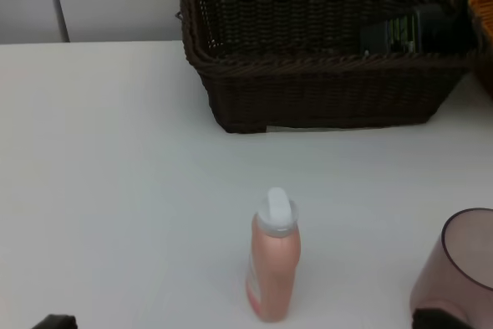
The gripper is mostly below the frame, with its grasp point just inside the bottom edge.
Query: How far apart are the fingertips and the dark brown basket located at (x=280, y=63)?
Result: 36.4 centimeters.
Query: Does the hand's line of travel pass the pink bottle located at (x=274, y=257) at a distance of 4.5 centimeters or less?
Result: No.
Query: How far is the mauve cup located at (x=454, y=282) beyond where the jaws currently end, along the gripper axis?
Result: 18.4 centimeters.
Query: Could you tell me how far to the left or right the mauve cup located at (x=454, y=282) is from the fingers?
Result: 14.5 centimeters right.
Query: How far forward along the tool axis does the pink bottle located at (x=274, y=257) sit relative to the gripper's fingertips?
Result: 19.7 centimeters.
